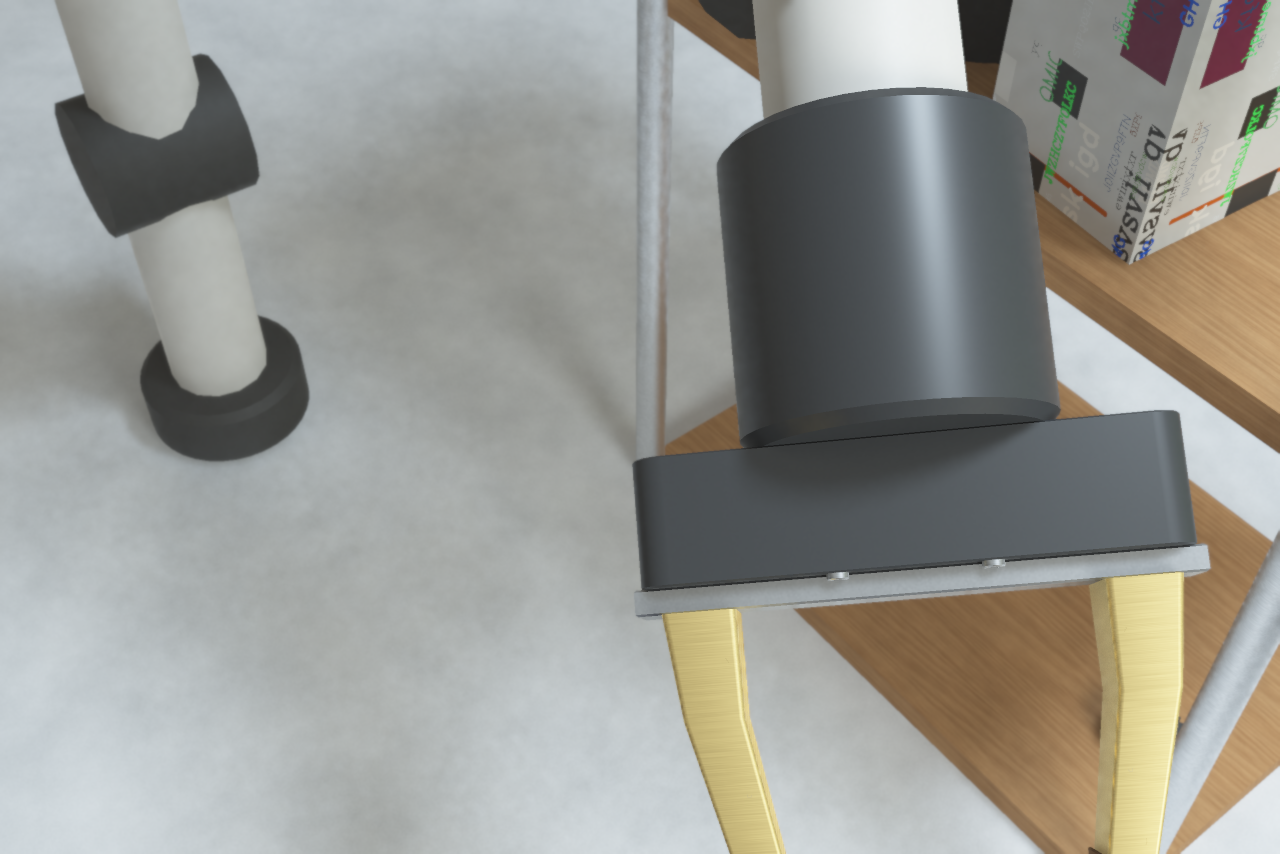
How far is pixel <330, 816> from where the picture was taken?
676 mm
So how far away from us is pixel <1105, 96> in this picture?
463 mm
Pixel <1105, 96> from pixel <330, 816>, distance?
437 mm
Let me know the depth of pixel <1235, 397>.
454 mm
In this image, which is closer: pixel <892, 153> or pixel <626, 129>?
pixel <892, 153>
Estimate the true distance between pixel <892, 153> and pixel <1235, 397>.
178 mm
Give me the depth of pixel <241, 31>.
1074 mm
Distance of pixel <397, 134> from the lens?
997 mm
